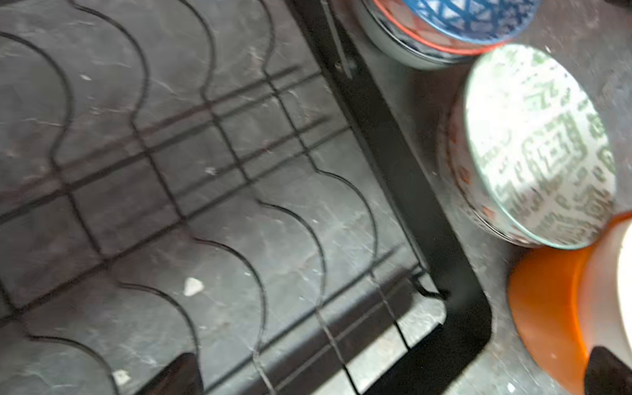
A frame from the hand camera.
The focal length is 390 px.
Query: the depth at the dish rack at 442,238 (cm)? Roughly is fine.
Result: about 21 cm
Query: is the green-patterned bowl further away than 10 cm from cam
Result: yes
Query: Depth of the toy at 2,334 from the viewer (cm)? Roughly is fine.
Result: not in the image
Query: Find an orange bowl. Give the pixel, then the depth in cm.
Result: 544,309, 23 cm
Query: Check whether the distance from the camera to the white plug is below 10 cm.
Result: white plug not visible
